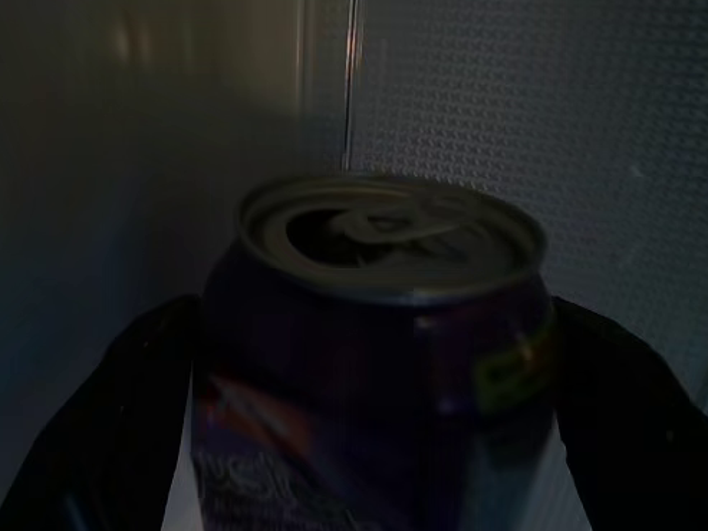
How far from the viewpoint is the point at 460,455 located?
81 millimetres

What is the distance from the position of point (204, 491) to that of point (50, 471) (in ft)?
0.113

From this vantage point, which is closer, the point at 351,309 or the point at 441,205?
the point at 351,309

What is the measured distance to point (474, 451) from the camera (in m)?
0.082

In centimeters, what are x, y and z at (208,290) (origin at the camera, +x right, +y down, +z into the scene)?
(-2.3, 0.4, 9.2)

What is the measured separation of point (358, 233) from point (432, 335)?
25 millimetres

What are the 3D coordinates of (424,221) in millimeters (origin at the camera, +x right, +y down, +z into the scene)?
(12, -8, 101)

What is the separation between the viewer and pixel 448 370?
0.257ft

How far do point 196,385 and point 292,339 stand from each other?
21 mm

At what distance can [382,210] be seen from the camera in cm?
10.4

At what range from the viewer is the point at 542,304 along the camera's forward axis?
0.091m

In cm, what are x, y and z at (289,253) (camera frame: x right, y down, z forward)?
(-1.0, -0.2, 8.7)

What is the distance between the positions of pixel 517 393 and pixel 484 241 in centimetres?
2.8

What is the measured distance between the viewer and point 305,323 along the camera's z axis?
79 mm

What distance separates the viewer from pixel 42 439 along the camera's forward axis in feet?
0.225

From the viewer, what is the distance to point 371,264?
0.087 m

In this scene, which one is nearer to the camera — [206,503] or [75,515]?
[75,515]

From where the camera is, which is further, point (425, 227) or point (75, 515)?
point (425, 227)

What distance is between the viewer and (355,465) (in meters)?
0.080
